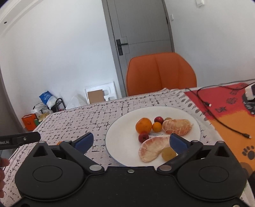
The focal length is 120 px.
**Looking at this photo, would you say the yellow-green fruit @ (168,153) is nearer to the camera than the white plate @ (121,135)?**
yes

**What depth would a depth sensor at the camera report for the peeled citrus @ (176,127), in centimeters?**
24.8 centimeters

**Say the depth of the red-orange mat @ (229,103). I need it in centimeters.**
32.8 centimeters

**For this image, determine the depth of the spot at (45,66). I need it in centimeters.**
153.1 centimeters

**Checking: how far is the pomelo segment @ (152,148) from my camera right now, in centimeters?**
22.2 centimeters

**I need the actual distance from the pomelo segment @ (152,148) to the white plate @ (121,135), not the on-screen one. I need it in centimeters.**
9.0 centimeters

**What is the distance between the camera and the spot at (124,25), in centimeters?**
136.8 centimeters

